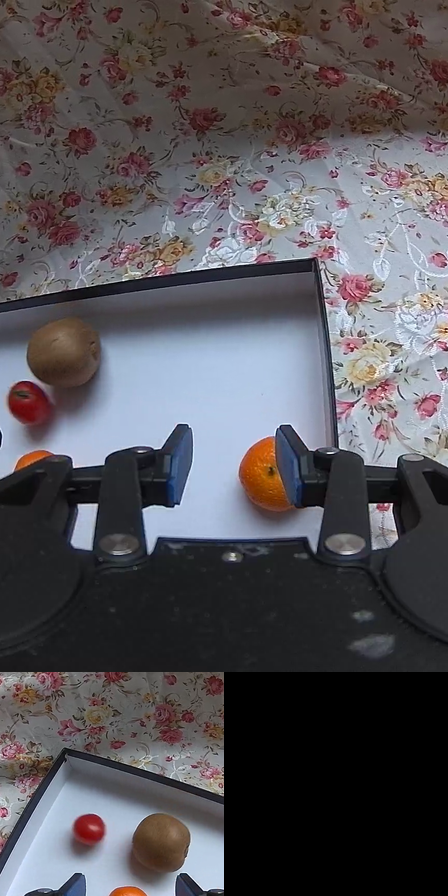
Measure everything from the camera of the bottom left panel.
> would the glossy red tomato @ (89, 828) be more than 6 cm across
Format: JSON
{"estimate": false}
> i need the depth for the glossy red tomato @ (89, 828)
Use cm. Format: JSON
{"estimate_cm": 23.2}
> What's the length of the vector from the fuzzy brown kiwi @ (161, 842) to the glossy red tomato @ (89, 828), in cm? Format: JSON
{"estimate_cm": 6.8}
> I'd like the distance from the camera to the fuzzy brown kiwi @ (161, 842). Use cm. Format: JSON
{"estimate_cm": 21.5}
